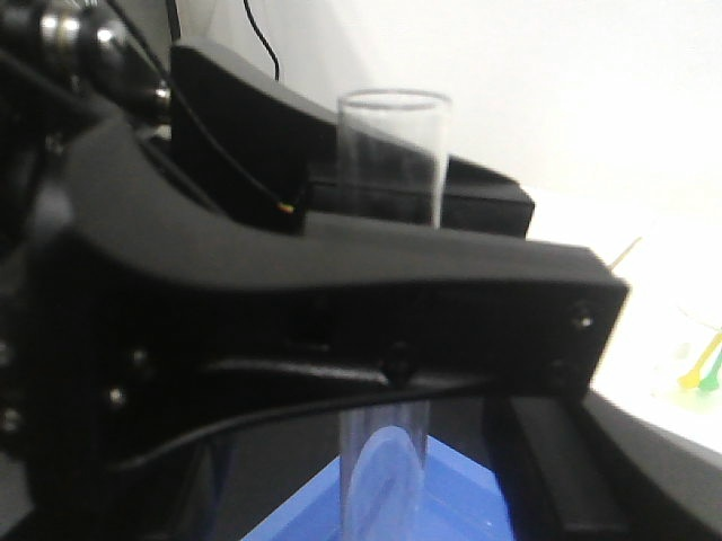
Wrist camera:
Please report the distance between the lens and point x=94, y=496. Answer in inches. 2.7 inches
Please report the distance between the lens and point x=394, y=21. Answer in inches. 30.3 inches
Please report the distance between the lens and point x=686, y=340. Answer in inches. 17.2 inches
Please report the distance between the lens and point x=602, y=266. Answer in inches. 3.0 inches
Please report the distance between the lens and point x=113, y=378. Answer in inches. 2.5 inches
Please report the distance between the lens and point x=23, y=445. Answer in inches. 2.6 inches
